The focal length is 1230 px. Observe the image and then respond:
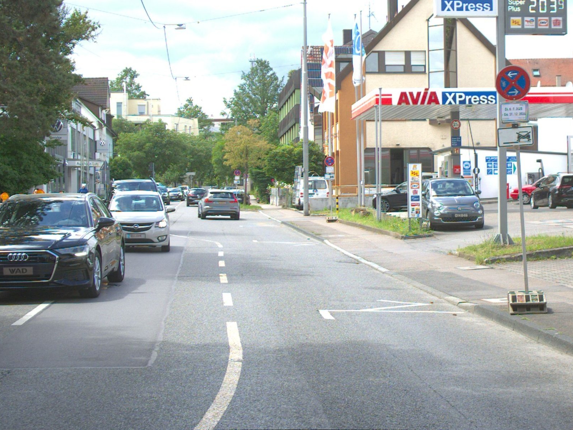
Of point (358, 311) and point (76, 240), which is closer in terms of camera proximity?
point (358, 311)

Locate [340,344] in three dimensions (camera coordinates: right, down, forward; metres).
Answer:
(0.54, 1.29, 12.23)

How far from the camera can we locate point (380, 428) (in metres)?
7.88

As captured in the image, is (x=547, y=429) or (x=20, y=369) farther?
(x=20, y=369)

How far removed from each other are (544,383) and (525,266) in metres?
13.2

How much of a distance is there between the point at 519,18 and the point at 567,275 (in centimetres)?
699

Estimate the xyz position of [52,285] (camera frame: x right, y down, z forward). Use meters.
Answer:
(-3.13, 0.93, 16.48)

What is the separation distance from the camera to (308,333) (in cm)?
1291

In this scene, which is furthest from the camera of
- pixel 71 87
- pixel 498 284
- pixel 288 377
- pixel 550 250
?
pixel 71 87

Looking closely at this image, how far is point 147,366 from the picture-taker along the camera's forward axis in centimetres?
1040

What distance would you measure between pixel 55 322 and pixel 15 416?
5733mm

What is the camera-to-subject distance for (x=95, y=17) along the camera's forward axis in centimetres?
5562

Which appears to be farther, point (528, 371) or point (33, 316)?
point (33, 316)

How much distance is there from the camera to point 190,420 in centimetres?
809

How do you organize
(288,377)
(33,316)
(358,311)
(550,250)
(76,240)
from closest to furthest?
(288,377) → (33,316) → (358,311) → (76,240) → (550,250)

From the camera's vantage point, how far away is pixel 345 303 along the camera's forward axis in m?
16.6

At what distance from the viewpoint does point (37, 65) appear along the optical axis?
146 feet

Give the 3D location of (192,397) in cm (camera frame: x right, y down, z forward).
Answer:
(-68, 131, 892)

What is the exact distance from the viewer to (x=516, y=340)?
42.5ft

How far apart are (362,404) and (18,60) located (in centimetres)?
3716

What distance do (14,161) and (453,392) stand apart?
44.4 meters

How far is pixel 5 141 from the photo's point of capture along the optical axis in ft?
170

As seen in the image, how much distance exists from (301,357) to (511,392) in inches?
94.9
